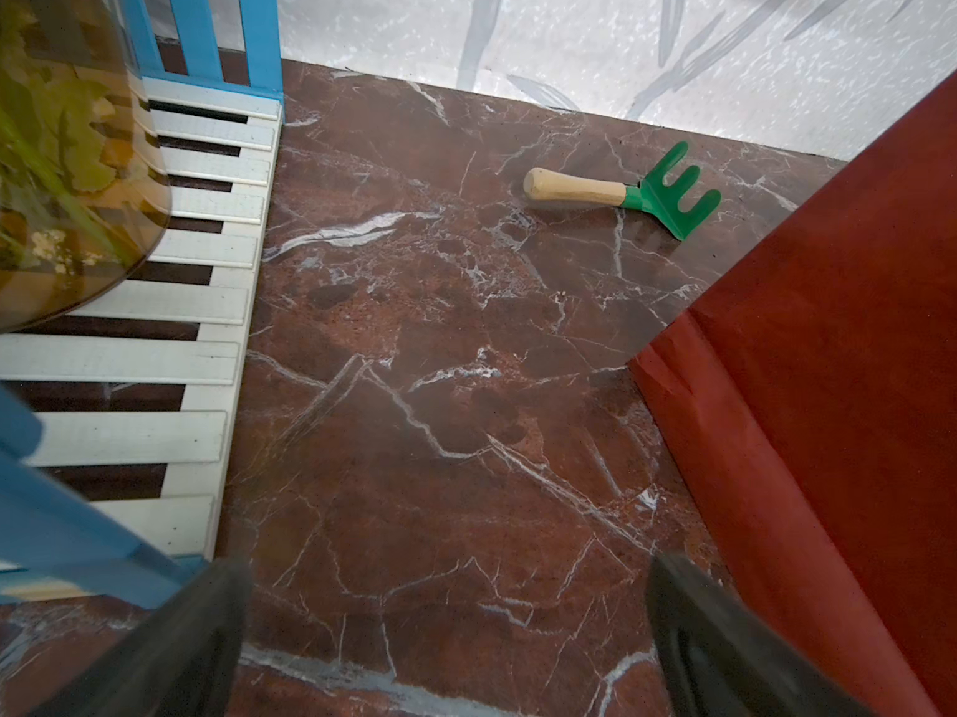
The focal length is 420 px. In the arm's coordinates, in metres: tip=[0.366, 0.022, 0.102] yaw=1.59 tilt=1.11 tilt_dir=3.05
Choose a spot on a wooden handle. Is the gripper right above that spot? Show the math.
Wooden handle: at (546, 185)
Spot straight below the gripper: (393, 616)
Gap right in the image ≈ 0.091 m
Gap up in the image ≈ 0.254 m
Image right, in the arm's axes = (cos(yaw), sin(yaw)) = (cos(1.59), sin(1.59)) = (-0.019, 1.000)
Image up, in the arm's axes = (-sin(yaw), cos(yaw)) = (-1.000, -0.019)
Move = gap right × image right + gap up × image up = 0.091 × (-0.019, 1.000) + 0.254 × (-1.000, -0.019) = (-0.256, 0.086) m
Goal = tip + move = (0.366, 0.022) + (-0.256, 0.086) = (0.110, 0.108) m
Distance to move = √((-0.256)² + 0.086²) = 0.270 m
Lined up (within 0.02 m)? 0.270 ≥ 0.02, so no
